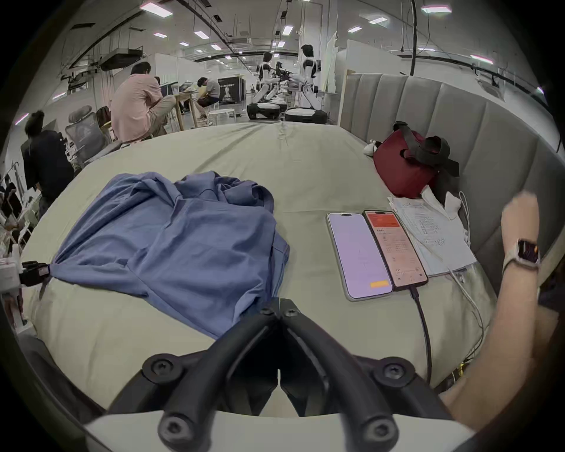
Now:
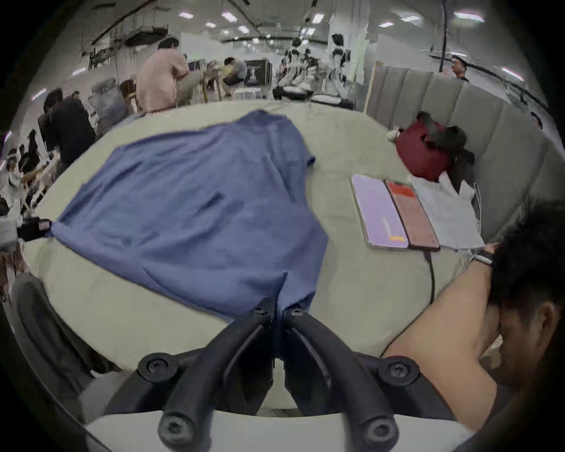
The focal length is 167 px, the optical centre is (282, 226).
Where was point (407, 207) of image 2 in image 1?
[389, 241]
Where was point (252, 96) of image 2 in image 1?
[226, 117]
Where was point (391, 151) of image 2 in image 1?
[369, 169]
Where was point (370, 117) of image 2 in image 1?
[344, 130]
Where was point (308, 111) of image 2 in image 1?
[281, 133]
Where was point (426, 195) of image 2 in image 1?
[409, 217]
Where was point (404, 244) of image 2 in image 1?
[387, 289]
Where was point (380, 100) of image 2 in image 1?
[354, 112]
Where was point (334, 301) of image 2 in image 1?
hidden
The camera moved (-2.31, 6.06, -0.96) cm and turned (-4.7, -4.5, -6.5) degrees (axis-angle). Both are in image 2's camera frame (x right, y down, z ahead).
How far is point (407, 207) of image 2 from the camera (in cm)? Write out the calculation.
Match in image 1: (389, 241)
Lens distortion: too large to triangulate
Depth by eye: about 24.7 cm
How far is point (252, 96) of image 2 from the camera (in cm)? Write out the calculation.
Match in image 1: (226, 117)
Lens distortion: too large to triangulate
Depth by eye: about 149.2 cm
